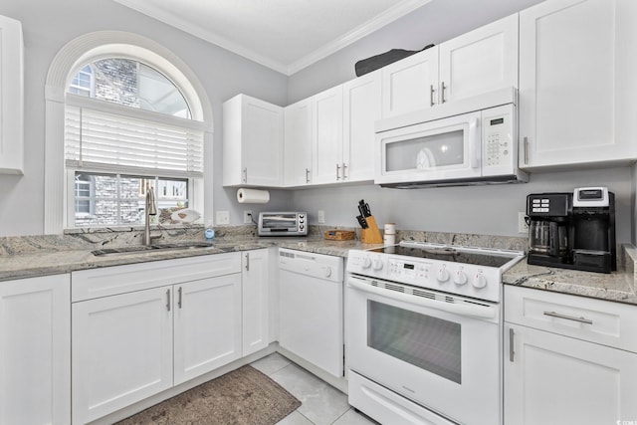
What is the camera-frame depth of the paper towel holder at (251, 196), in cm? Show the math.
Edge pixels: (236, 195), (270, 196)
Physical span across the line of sight ≈ 31.3 cm
Apparent span = √((270 - 236)² + (196 - 195)²) = 34 px
Focal length ≈ 290 px
Depth = focal length · physical span / apparent span = 290 · 31.3 / 34 = 267.0 cm
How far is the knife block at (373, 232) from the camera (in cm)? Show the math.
Edge pixels: (372, 215), (372, 245)
Physical span across the line of sight ≈ 22.9 cm
Apparent span = 245 - 215 = 30 px
Depth = focal length · physical span / apparent span = 290 · 22.9 / 30 = 221.4 cm
